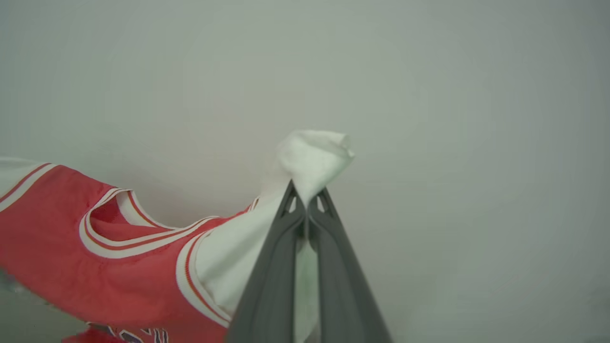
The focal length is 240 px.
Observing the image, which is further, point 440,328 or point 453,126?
point 440,328

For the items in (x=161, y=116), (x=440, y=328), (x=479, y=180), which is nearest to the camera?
(x=479, y=180)

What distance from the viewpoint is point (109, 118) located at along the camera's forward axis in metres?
0.32

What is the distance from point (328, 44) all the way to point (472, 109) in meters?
0.19

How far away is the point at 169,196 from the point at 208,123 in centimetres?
14.4

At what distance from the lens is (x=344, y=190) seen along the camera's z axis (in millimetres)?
298

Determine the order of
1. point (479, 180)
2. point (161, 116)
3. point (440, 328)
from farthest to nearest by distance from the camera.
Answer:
point (440, 328), point (161, 116), point (479, 180)

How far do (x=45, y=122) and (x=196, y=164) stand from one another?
270 mm

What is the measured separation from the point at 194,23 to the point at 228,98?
4.49 inches

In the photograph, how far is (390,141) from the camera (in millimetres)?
265

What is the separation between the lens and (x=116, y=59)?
1.095 feet

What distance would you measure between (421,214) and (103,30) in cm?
51.9

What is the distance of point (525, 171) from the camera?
0.813 ft

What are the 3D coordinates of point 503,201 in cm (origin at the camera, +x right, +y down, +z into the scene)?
(23.3, 3.8, 26.5)

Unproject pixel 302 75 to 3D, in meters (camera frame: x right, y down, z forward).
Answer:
(-0.002, -0.119, 0.295)

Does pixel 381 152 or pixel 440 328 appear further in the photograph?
pixel 440 328

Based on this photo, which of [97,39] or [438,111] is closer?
[438,111]

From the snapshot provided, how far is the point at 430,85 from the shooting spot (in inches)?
10.58

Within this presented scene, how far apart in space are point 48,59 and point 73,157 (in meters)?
0.15

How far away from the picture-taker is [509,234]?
279mm

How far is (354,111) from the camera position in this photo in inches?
11.06

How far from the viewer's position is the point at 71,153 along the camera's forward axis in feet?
1.18

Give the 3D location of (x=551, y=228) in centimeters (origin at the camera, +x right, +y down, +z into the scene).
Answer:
(30.0, 7.3, 26.6)
